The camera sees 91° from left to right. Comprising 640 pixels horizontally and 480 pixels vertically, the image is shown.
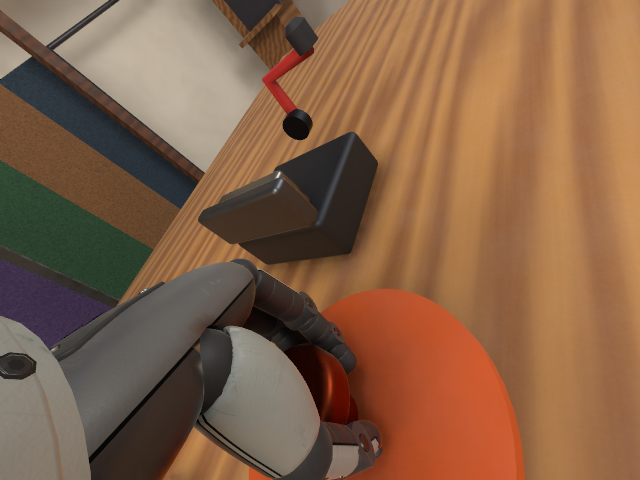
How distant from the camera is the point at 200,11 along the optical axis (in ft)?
6.578

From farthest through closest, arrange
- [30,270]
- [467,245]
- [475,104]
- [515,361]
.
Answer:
1. [30,270]
2. [475,104]
3. [467,245]
4. [515,361]

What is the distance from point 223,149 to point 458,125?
90.3 centimetres

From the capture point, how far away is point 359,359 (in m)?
0.161

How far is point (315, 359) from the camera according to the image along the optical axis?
130mm

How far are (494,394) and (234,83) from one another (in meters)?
2.383

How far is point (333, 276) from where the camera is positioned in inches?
12.97

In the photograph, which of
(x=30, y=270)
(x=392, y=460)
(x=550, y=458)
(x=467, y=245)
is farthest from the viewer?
(x=30, y=270)

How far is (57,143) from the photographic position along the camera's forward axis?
126.7 cm

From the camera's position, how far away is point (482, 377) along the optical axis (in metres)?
0.122

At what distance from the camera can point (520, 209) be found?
23.5 centimetres

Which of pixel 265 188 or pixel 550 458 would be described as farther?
pixel 265 188

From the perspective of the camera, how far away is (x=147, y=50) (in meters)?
1.728

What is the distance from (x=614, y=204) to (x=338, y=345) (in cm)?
19.5

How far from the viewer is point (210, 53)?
2016mm

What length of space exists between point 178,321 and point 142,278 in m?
0.859

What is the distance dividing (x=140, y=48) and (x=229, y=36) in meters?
0.667

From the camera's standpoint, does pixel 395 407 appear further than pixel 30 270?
No

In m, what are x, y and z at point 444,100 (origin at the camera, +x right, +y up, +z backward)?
(0.152, 0.170, -0.382)

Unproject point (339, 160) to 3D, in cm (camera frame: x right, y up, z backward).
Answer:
(2.1, 8.6, -33.9)

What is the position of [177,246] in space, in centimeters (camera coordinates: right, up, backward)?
(-35.0, -1.6, -76.9)

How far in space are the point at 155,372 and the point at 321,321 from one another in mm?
95

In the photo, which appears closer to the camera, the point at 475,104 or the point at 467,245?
the point at 467,245
